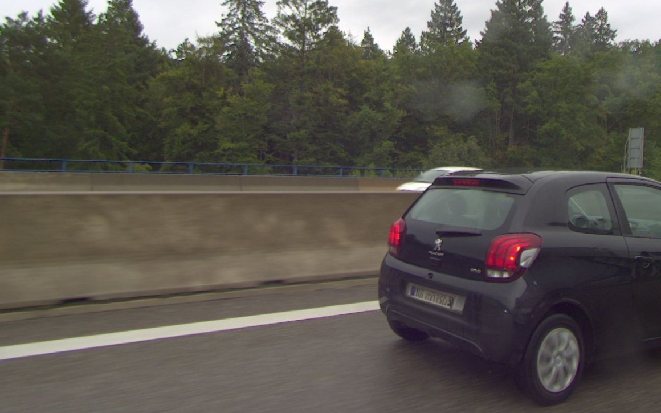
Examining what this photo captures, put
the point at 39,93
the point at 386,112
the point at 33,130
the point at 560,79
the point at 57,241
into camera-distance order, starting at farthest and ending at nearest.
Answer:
the point at 560,79 → the point at 386,112 → the point at 33,130 → the point at 39,93 → the point at 57,241

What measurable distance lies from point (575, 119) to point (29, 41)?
192 feet

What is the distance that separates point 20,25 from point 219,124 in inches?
800

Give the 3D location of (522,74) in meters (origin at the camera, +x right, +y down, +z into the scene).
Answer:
(25.96, -17.10, 73.93)

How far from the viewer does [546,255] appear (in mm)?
3418

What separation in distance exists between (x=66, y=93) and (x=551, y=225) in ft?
159

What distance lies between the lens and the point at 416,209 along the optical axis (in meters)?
3.08

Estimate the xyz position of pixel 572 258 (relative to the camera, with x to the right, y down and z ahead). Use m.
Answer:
(1.56, 0.32, 3.59)

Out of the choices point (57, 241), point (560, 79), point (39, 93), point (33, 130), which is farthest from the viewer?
point (560, 79)

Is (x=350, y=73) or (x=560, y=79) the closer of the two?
(x=350, y=73)

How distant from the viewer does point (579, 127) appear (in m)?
66.5

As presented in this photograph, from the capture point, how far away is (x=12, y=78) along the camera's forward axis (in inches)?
1493

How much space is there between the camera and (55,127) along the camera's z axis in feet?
146

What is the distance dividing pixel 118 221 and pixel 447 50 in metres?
64.1

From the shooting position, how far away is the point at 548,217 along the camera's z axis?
3.66 metres

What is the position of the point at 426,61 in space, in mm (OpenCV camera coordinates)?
(12617, -18136, 71788)

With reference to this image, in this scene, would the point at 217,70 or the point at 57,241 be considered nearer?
the point at 57,241

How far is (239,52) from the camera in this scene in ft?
232

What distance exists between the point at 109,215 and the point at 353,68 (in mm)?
59288

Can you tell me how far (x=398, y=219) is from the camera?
9.89ft

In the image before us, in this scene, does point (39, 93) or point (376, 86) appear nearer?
point (39, 93)

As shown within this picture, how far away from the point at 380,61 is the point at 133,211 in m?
52.0

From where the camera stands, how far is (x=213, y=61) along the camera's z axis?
58871mm
